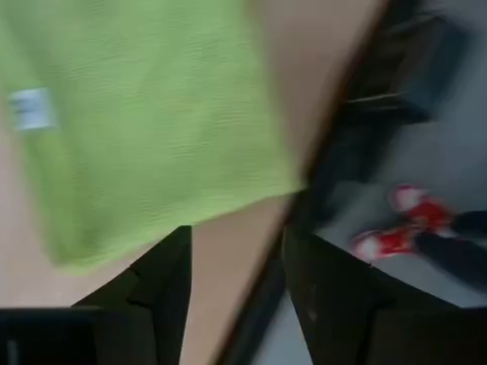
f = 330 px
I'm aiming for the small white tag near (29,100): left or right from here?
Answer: Left
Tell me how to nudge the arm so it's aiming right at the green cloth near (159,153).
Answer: Left: 3.8 cm, then up: 0.6 cm
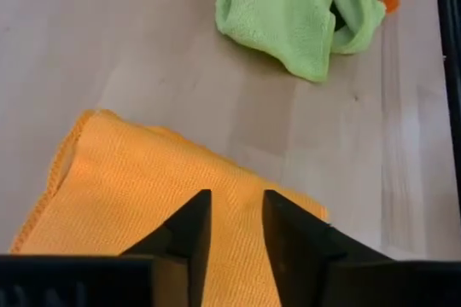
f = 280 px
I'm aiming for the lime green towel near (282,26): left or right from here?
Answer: Right
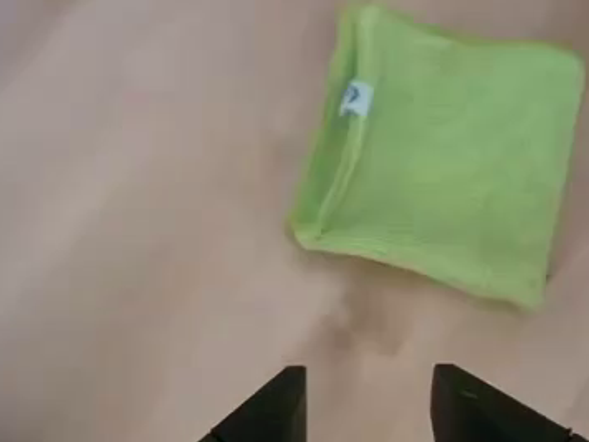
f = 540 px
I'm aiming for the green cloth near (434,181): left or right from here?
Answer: Right
